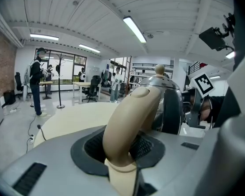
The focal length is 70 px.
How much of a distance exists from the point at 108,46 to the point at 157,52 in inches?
104.35

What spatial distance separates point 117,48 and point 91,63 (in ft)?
7.529

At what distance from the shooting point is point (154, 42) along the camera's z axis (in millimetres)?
2129

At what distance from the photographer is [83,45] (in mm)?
2202

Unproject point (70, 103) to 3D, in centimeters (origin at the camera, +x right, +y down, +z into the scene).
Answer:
(-197.8, 23.7, 216.2)

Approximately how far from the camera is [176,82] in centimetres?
264.3

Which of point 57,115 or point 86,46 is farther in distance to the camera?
point 86,46

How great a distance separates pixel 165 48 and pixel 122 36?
2047 mm

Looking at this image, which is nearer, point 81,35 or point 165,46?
point 81,35

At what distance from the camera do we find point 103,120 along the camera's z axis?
1.750ft

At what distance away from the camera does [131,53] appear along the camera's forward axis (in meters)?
3.475

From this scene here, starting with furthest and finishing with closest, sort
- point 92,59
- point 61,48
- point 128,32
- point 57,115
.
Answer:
point 92,59, point 61,48, point 128,32, point 57,115

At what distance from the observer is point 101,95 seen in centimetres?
379.4

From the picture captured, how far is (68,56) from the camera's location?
120.35 inches

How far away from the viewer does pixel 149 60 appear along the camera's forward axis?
20.693 ft

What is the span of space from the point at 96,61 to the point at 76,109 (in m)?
5.175

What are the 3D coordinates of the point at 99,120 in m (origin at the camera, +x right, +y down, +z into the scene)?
(-0.189, 0.185, 0.521)
